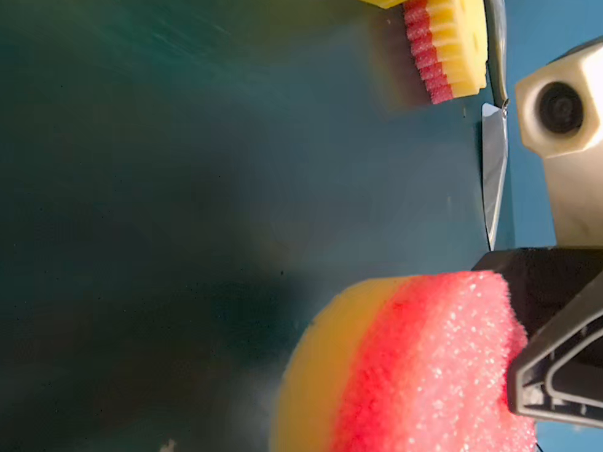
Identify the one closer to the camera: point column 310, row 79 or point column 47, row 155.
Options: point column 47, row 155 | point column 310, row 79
point column 47, row 155
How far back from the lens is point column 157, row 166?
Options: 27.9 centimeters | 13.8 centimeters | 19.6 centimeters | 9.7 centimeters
13.8 centimeters
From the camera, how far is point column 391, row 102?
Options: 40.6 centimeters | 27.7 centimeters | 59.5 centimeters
27.7 centimeters
